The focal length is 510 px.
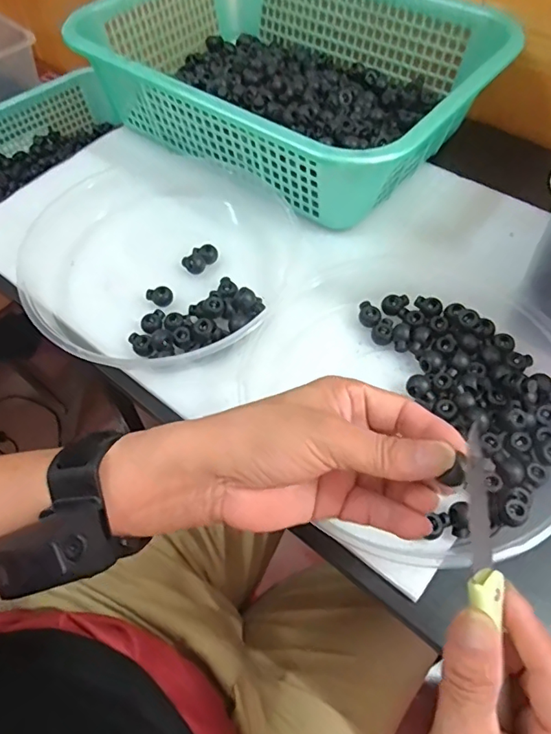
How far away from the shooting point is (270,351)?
421mm

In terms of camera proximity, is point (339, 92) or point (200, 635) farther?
point (339, 92)

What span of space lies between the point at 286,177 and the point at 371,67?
0.25m

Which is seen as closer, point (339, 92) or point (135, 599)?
point (135, 599)

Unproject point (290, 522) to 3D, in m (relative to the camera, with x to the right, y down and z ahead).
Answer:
(0.008, 0.087, 0.282)

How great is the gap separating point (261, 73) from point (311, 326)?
30.6 cm

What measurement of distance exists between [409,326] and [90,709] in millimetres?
349

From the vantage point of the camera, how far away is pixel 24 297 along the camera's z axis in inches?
15.64

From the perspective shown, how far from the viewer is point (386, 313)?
425 mm

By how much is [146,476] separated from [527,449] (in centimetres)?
25.6

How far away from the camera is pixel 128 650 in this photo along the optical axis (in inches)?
13.53

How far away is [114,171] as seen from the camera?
50.1 centimetres

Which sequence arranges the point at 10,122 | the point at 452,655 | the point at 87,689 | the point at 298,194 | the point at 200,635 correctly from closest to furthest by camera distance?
the point at 452,655
the point at 87,689
the point at 200,635
the point at 298,194
the point at 10,122

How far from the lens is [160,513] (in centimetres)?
27.1

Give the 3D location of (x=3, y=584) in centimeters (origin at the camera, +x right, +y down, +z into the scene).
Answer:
(-13.6, 10.9, 24.3)

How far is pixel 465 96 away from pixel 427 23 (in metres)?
0.18

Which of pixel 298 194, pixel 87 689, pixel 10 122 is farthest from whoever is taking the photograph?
pixel 10 122

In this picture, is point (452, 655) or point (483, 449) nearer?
point (452, 655)

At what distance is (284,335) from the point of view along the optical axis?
1.386 ft

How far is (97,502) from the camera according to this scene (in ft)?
0.85

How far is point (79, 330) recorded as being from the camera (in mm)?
430

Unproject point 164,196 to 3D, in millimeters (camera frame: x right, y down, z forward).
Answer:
(-110, -168, 499)

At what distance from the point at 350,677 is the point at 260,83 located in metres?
0.58
